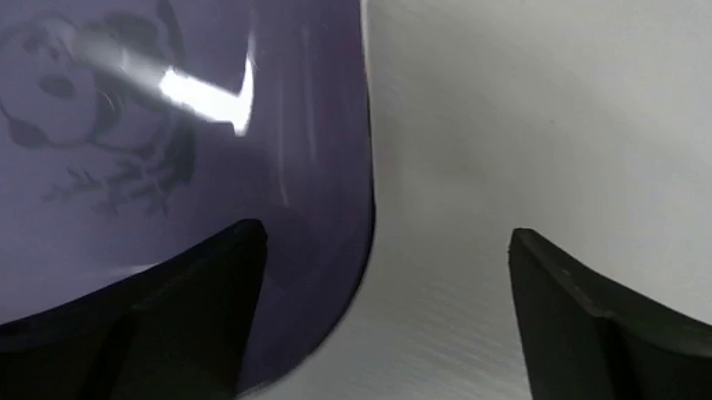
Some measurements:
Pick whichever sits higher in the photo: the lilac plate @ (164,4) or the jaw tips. The lilac plate @ (164,4) is higher in the photo.
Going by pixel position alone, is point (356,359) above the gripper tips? No.
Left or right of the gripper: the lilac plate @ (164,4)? Relative to my fingers, the lilac plate is on my left.
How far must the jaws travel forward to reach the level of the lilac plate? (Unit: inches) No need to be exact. Projected onto the approach axis, the distance from the fingertips to the lilac plate comes to 2 inches.
